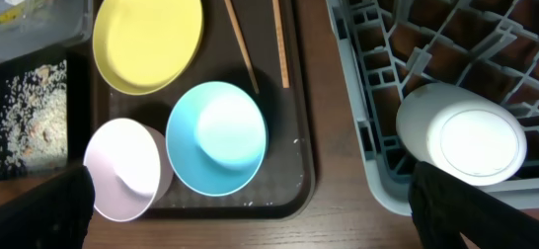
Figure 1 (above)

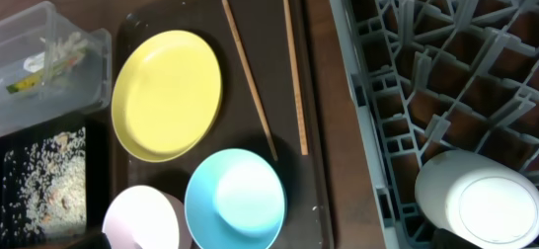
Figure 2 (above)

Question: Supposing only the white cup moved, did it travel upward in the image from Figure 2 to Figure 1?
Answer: Yes.

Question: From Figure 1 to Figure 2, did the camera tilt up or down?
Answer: Up.

